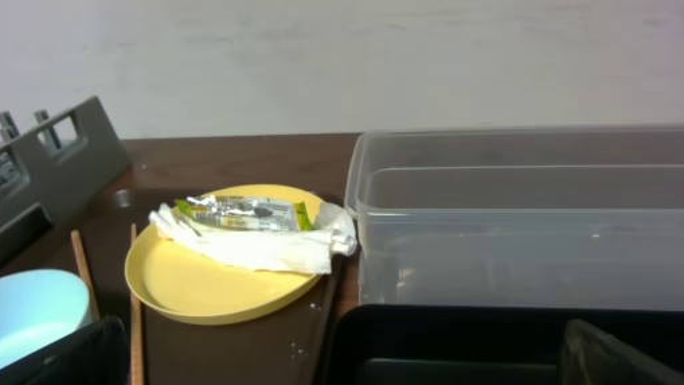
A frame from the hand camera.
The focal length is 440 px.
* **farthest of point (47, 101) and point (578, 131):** point (47, 101)
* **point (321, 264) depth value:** 341 mm
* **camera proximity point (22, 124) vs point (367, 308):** point (367, 308)
